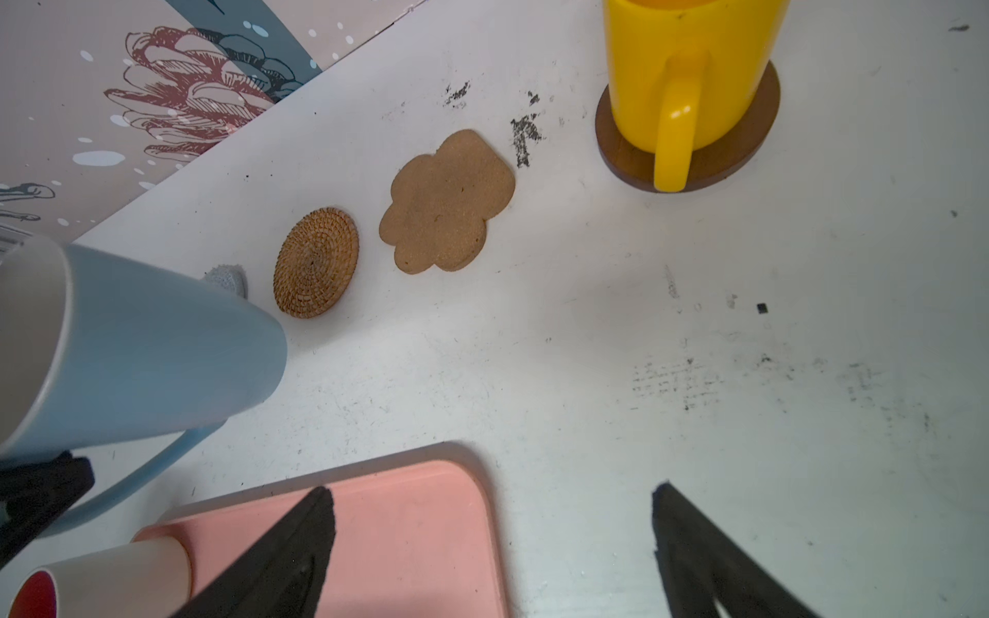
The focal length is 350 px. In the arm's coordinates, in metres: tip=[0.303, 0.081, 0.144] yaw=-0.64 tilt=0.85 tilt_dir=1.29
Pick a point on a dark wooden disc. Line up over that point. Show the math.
Dark wooden disc: at (725, 161)
Spot straight below the gripper: (574, 462)
Gap right in the image ~ 0.105 m
Gap up in the image ~ 0.165 m
Image right, in the arm's axes = (cos(yaw), sin(yaw)) = (cos(-0.64), sin(-0.64)) = (0.802, -0.597)
Image up, in the arm's axes = (-sin(yaw), cos(yaw)) = (0.597, 0.802)
Move = gap right * image right + gap up * image up = 0.105 * (0.802, -0.597) + 0.165 * (0.597, 0.802) = (0.183, 0.070) m
Goal = tip + move = (0.303, 0.081) + (0.183, 0.070) = (0.486, 0.151) m
Distance to move = sqrt(0.183**2 + 0.070**2) = 0.196 m
Lined up to begin with (within 0.02 m)? 0.196 >= 0.02, so no
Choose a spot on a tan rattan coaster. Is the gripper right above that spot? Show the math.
Tan rattan coaster: at (314, 261)
Spot straight below the gripper: (574, 462)
Gap right in the image ~ -0.239 m
Gap up in the image ~ 0.161 m
Image right, in the arm's axes = (cos(yaw), sin(yaw)) = (cos(-0.64), sin(-0.64)) = (0.802, -0.597)
Image up, in the arm's axes = (-sin(yaw), cos(yaw)) = (0.597, 0.802)
Move = gap right * image right + gap up * image up = -0.239 * (0.802, -0.597) + 0.161 * (0.597, 0.802) = (-0.096, 0.272) m
Goal = tip + move = (0.303, 0.081) + (-0.096, 0.272) = (0.207, 0.353) m
Distance to move = sqrt((-0.096)**2 + 0.272**2) = 0.288 m
Lined up (within 0.02 m)? 0.288 >= 0.02, so no
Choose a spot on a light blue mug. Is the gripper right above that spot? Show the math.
Light blue mug: at (139, 347)
Spot straight below the gripper: (574, 462)
Gap right in the image ~ -0.156 m
Gap up in the image ~ 0.047 m
Image right, in the arm's axes = (cos(yaw), sin(yaw)) = (cos(-0.64), sin(-0.64)) = (0.802, -0.597)
Image up, in the arm's axes = (-sin(yaw), cos(yaw)) = (0.597, 0.802)
Move = gap right * image right + gap up * image up = -0.156 * (0.802, -0.597) + 0.047 * (0.597, 0.802) = (-0.097, 0.131) m
Goal = tip + move = (0.303, 0.081) + (-0.097, 0.131) = (0.206, 0.212) m
Distance to move = sqrt((-0.097)**2 + 0.131**2) = 0.163 m
Lined up (within 0.02 m)? 0.163 >= 0.02, so no
